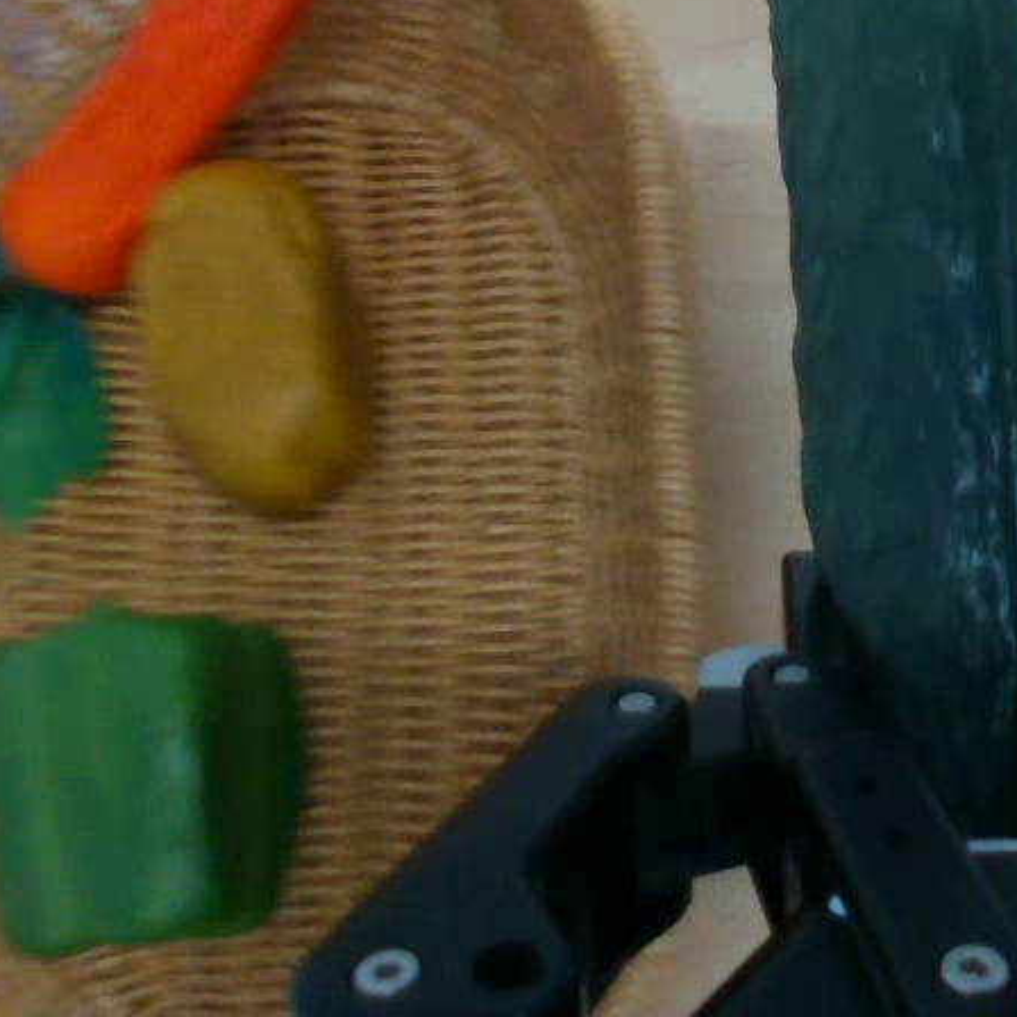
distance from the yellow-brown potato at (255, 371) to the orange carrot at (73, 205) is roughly 0.076 m
